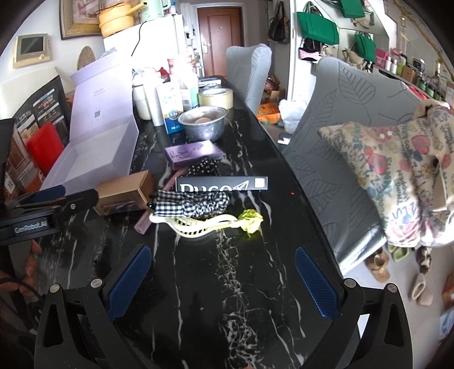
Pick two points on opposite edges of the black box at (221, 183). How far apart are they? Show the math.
Physical size ≈ 12.0 cm
Edge pixels: (175, 184), (267, 183)
Size in the image = √((267 − 175)² + (184 − 183)²) = 92 px
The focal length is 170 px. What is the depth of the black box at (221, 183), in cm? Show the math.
Distance from the camera = focal length × physical size / size in the image = 170 × 12.0 / 92 = 22.2 cm
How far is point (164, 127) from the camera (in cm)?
42.4
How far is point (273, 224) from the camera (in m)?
0.212
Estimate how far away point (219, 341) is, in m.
0.125
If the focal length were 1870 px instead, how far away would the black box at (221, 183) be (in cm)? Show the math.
Distance from the camera = focal length × physical size / size in the image = 1870 × 12.0 / 92 = 243.9 cm
